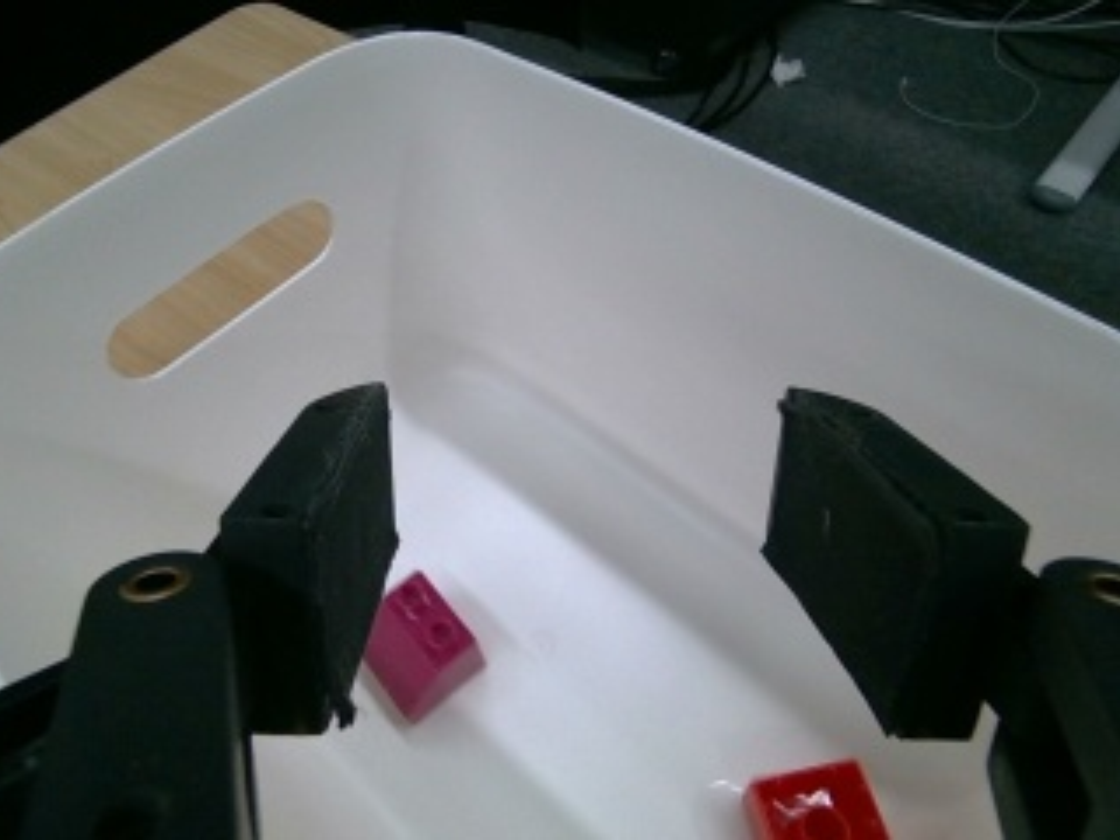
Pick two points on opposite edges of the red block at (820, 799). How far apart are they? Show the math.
Actual span: about 3.5 cm
Endpoints: (743, 799), (873, 799)
Span in the image = 873 - 743 = 130 px
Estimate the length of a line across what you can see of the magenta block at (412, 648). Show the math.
Actual span: about 3.5 cm
Endpoints: (375, 679), (457, 613)
Span in the image = sqrt((457 - 375)^2 + (679 - 613)^2) = 105 px
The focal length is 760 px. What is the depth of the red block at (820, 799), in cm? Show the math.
Distance from the camera = focal length * actual span / span in the image = 760 * 3.5 / 130 = 20.5 cm
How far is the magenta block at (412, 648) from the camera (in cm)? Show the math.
Distance from the camera = focal length * actual span / span in the image = 760 * 3.5 / 105 = 25.3 cm
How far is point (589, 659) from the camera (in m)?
0.26
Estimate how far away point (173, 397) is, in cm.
24.2
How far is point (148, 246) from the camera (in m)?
0.21
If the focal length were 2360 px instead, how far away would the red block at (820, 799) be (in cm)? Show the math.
Distance from the camera = focal length * actual span / span in the image = 2360 * 3.5 / 130 = 63.5 cm
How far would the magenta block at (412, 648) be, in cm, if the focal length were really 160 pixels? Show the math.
Distance from the camera = focal length * actual span / span in the image = 160 * 3.5 / 105 = 5.3 cm
